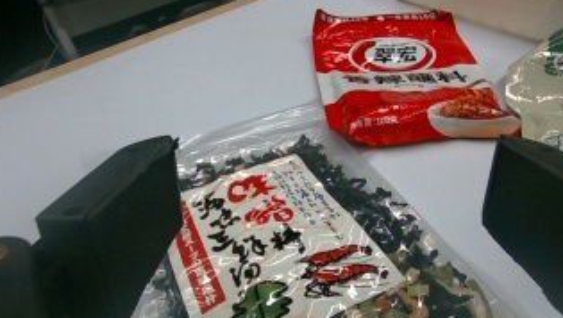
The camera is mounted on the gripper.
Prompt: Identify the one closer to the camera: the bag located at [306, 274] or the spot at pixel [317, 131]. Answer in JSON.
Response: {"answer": "bag located at [306, 274]"}

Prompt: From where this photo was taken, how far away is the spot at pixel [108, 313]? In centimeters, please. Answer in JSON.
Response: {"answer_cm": 7.4}

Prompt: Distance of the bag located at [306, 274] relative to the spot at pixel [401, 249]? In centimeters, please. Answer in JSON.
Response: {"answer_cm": 5.4}

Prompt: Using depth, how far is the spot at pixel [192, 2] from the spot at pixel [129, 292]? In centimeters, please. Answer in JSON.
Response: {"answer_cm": 205.1}

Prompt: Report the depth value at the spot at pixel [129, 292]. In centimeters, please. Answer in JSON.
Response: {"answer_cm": 7.9}

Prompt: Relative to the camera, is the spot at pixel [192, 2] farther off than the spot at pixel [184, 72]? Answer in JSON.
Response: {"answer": true}

